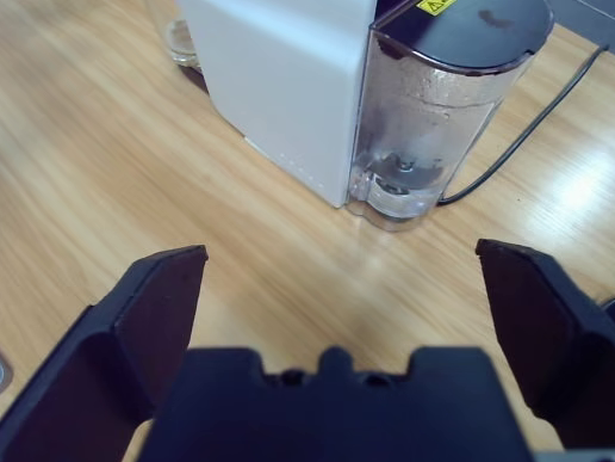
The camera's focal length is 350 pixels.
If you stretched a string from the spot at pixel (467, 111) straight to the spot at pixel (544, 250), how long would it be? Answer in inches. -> approx 7.4 inches
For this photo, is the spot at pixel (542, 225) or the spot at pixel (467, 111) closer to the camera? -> Looks like the spot at pixel (467, 111).
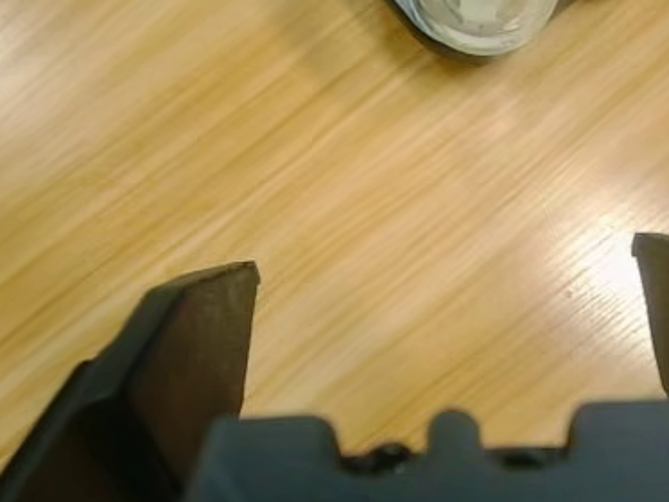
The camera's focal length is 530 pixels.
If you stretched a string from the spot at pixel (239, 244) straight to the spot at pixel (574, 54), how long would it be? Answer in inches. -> approx 7.2 inches
